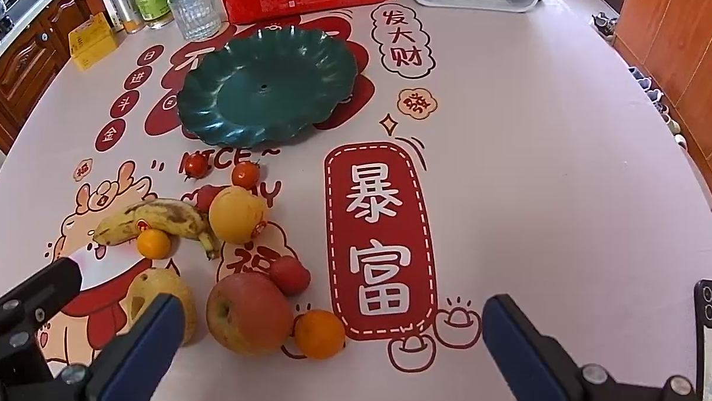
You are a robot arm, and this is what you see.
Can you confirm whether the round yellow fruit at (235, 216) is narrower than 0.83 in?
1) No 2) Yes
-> 1
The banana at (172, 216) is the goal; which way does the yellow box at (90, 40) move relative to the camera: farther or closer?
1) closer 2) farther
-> 1
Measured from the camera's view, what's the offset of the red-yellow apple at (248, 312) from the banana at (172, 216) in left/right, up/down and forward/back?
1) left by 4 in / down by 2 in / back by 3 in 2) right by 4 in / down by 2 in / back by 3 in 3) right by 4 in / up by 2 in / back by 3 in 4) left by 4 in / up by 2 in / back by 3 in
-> 2
